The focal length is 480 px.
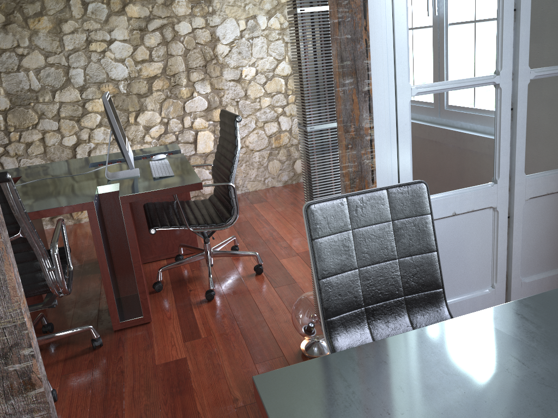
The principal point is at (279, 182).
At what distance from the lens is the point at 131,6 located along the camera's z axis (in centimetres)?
414

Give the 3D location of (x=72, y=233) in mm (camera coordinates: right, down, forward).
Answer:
(-1790, 448, 4177)

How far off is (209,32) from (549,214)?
3.26 meters

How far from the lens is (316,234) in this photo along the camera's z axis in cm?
145

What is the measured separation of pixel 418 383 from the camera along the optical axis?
103 centimetres

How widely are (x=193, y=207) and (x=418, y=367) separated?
219cm

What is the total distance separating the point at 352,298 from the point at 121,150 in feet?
5.53

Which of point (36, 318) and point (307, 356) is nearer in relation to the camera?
point (307, 356)

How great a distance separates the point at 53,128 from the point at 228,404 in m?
3.15

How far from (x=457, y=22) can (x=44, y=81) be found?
11.5 ft

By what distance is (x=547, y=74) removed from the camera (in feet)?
6.54

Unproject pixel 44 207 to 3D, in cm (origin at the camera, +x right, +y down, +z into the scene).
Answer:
(-116, 12, 238)

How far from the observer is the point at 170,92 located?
4415mm

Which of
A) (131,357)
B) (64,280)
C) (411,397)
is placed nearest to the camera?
(411,397)

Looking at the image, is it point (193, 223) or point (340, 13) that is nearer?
point (340, 13)

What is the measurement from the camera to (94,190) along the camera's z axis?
2597mm

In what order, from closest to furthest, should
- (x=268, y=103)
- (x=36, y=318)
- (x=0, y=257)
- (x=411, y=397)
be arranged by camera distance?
(x=411, y=397), (x=0, y=257), (x=36, y=318), (x=268, y=103)

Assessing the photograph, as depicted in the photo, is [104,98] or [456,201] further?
[104,98]

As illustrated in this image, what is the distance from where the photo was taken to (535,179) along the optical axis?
82.4 inches

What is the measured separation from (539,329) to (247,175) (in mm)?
3790

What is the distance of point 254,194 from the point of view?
4.77m

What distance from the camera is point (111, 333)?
101 inches

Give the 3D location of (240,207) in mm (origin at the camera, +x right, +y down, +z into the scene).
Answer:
(-350, 234, 4402)
